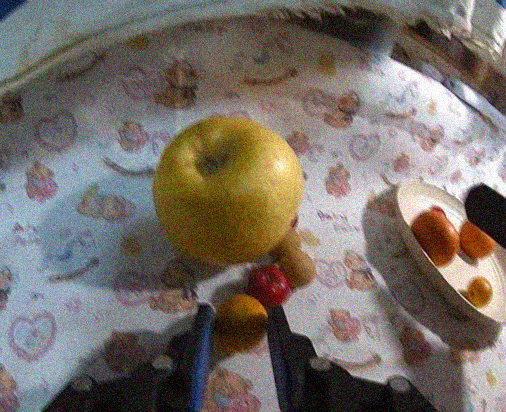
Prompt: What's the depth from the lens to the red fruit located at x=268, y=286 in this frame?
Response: 14.2 cm

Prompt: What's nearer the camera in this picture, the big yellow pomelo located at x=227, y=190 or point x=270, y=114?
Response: The big yellow pomelo located at x=227, y=190

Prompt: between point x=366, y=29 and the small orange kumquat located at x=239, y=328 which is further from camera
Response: Point x=366, y=29

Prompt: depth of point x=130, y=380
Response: 5.9 cm

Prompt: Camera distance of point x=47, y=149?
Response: 15.5 cm

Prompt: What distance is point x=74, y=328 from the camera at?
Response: 11.3 cm

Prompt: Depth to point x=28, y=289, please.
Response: 12.1 cm

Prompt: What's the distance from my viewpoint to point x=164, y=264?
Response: 16.1 cm

